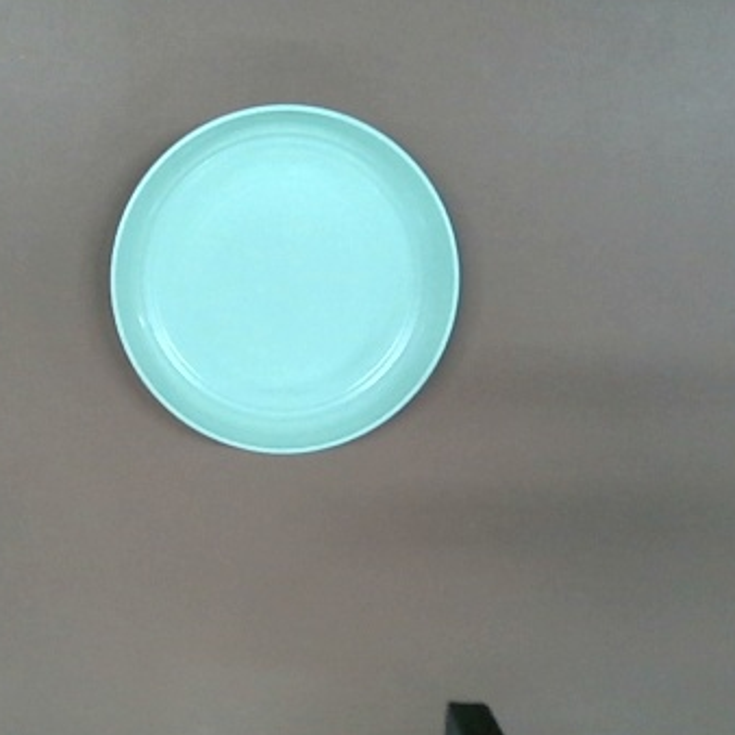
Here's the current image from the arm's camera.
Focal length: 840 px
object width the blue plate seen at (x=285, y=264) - 8 inches
